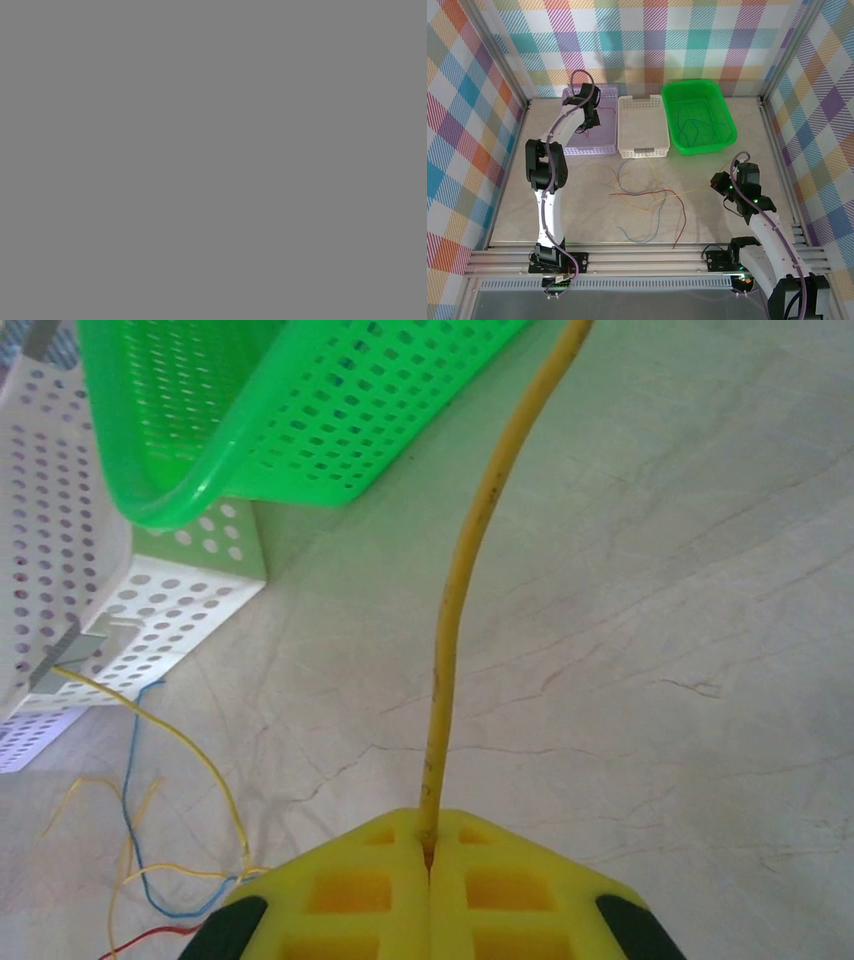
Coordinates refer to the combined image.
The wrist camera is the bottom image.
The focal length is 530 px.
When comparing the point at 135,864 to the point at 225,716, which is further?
the point at 135,864

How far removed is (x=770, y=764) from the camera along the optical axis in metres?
0.148

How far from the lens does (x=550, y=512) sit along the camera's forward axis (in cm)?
20.0

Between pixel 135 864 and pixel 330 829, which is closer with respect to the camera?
pixel 330 829

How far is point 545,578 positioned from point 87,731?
1.443ft

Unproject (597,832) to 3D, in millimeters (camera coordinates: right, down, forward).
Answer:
(60, 65, 177)

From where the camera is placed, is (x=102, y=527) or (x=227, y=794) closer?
(x=227, y=794)

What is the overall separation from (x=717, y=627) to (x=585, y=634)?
42mm

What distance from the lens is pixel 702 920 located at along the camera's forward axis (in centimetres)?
15.5

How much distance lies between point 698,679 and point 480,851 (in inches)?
4.67

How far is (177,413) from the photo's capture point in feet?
0.850

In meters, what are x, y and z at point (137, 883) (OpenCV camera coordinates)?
(-0.202, 0.173, 0.371)

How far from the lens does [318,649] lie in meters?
0.276

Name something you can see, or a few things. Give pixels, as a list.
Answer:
- yellow wire (454,615)

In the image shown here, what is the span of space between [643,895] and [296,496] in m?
0.204

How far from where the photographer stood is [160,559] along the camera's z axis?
252mm

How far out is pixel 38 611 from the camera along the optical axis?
0.391 metres

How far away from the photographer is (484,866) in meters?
0.071
